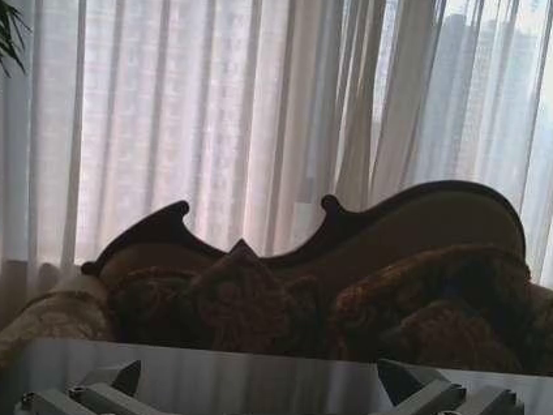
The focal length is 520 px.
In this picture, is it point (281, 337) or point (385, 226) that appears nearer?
point (281, 337)

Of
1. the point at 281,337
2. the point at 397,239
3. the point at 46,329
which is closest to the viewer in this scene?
the point at 46,329

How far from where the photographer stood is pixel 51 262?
242.6 cm

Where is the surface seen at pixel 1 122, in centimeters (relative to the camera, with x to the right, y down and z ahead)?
(-128.9, -40.4, 235.3)

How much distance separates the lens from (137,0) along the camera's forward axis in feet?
7.851

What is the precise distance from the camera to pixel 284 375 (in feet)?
2.094

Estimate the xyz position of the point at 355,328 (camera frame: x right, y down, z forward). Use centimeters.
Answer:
(25.7, 39.6, 168.8)

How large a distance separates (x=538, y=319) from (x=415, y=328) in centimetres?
44.9

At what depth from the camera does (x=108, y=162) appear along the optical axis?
243.2 cm

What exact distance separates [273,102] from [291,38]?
1.001ft

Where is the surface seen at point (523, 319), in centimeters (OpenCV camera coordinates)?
(82.6, 37.6, 176.4)

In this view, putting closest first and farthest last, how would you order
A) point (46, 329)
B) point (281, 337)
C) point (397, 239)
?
1. point (46, 329)
2. point (281, 337)
3. point (397, 239)

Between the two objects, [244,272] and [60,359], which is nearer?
[60,359]

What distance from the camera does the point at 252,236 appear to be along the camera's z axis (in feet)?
8.366

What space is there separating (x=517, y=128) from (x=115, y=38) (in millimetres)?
2033

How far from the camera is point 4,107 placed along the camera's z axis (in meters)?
2.347

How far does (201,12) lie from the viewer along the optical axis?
2442mm

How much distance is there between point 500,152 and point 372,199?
707 mm

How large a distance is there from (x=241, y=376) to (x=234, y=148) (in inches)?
77.82

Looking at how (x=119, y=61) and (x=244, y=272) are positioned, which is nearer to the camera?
(x=244, y=272)

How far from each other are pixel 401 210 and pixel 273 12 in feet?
3.779

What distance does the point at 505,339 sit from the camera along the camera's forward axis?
168.1 centimetres

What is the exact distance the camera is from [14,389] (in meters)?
0.504
